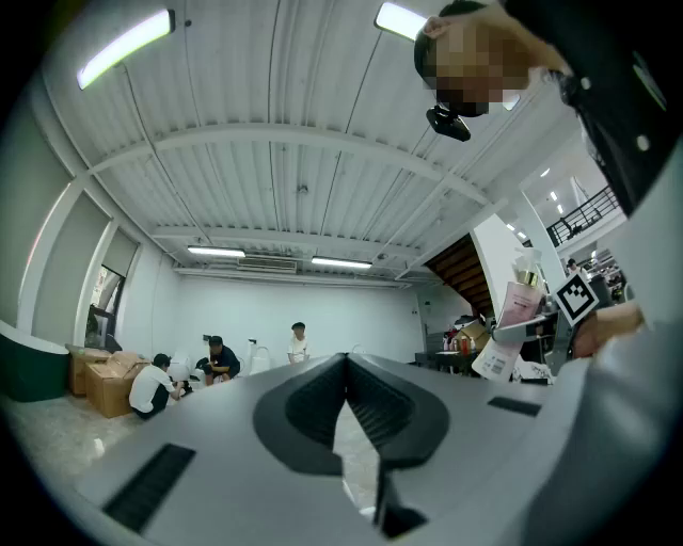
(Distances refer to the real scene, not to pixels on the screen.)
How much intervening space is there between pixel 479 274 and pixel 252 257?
16.107 ft

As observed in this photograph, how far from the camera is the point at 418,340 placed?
13.596ft

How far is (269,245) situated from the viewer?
9.661 feet

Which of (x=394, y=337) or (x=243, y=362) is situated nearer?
(x=243, y=362)

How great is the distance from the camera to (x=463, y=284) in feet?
11.001

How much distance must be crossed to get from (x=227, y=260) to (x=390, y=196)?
3558 millimetres

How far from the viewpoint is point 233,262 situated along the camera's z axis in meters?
3.281

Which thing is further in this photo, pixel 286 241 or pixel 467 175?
pixel 286 241

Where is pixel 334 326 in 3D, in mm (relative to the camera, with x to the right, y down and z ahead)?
(-183, 1256, 3739)

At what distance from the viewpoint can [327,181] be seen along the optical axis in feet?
5.759

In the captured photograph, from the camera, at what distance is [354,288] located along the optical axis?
423.8 cm

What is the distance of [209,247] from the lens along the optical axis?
2.339m

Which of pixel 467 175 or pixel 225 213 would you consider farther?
pixel 225 213

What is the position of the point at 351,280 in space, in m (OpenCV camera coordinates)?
(0.226, 0.158, 3.853)

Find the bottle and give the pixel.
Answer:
(520, 303)

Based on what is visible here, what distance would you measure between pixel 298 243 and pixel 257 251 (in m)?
1.120

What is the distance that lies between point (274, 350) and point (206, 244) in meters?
2.597

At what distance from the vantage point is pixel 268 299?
3575mm
